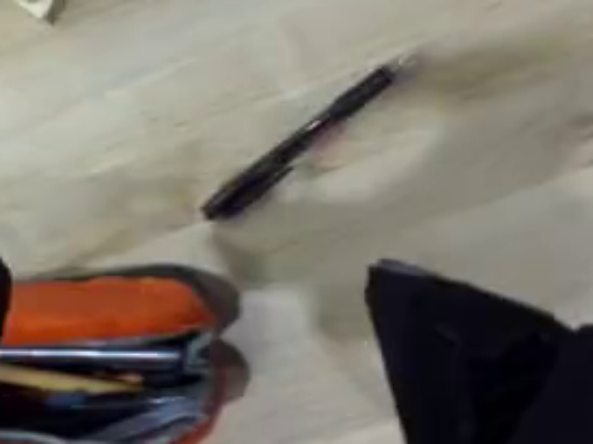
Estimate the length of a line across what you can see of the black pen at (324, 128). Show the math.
True span ≈ 14.3 cm
Endpoints: (207, 219), (417, 57)
Span in the image = √((417 - 207)² + (219 - 57)²) = 265 px
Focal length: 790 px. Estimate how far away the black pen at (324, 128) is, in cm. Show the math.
Depth = focal length × true span / span in the image = 790 × 14.3 / 265 = 42.6 cm
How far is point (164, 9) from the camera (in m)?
0.454
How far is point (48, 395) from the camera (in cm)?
42.4
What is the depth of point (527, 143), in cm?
40.9
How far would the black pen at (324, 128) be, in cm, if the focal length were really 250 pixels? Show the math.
Depth = focal length × true span / span in the image = 250 × 14.3 / 265 = 13.5 cm
